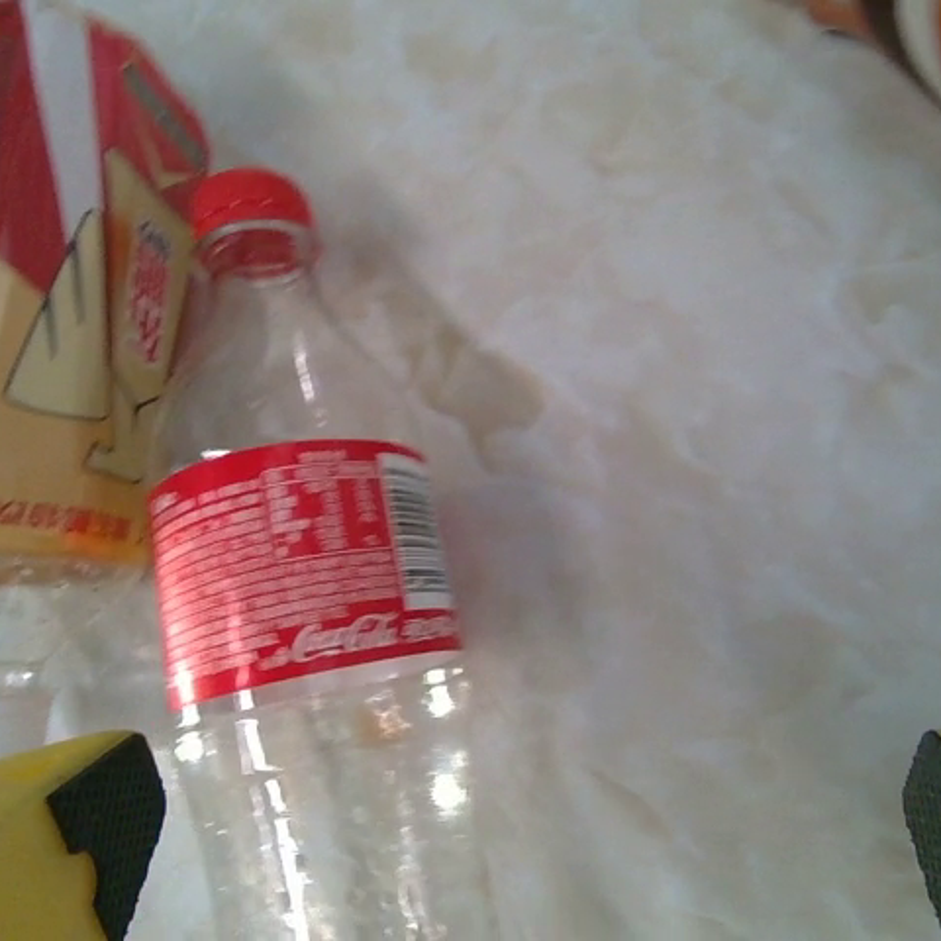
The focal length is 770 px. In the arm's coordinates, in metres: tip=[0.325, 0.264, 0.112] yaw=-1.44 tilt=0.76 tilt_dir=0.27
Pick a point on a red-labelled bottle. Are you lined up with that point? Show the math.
Red-labelled bottle: pixel (297, 589)
Where the gripper would land if it went straight down: (586, 742)
Offset right in the picture ≈ -0.051 m
Offset up in the picture ≈ 0.030 m
Picture right, in the arm's axes = (cos(yaw), sin(yaw)) = (cos(-1.44), sin(-1.44)) = (0.130, -0.991)
Picture up, in the arm's axes = (-sin(yaw), cos(yaw)) = (0.991, 0.130)
Move = offset right · picture right + offset up · picture up = -0.051 · (0.130, -0.991) + 0.030 · (0.991, 0.130) = (0.023, 0.054) m
Target = tip + move = (0.325, 0.264) + (0.023, 0.054) = (0.348, 0.318) m
Distance to move = √(0.023² + 0.054²) = 0.059 m
Lined up (within 0.02 m)? 0.059 ≥ 0.02, so no
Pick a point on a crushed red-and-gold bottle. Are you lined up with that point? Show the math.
Crushed red-and-gold bottle: pixel (42, 295)
Where the gripper would land if it went straight down: (586, 742)
Offset right in the picture ≈ -0.114 m
Offset up in the picture ≈ 0.096 m
Picture right, in the arm's axes = (cos(yaw), sin(yaw)) = (cos(-1.44), sin(-1.44)) = (0.130, -0.991)
Picture up, in the arm's axes = (-sin(yaw), cos(yaw)) = (0.991, 0.130)
Move = offset right · picture right + offset up · picture up = -0.114 · (0.130, -0.991) + 0.096 · (0.991, 0.130) = (0.080, 0.125) m
Target = tip + move = (0.325, 0.264) + (0.080, 0.125) = (0.405, 0.389) m
Distance to move = √(0.080² + 0.125²) = 0.148 m
Lined up (within 0.02 m)? 0.148 ≥ 0.02, so no
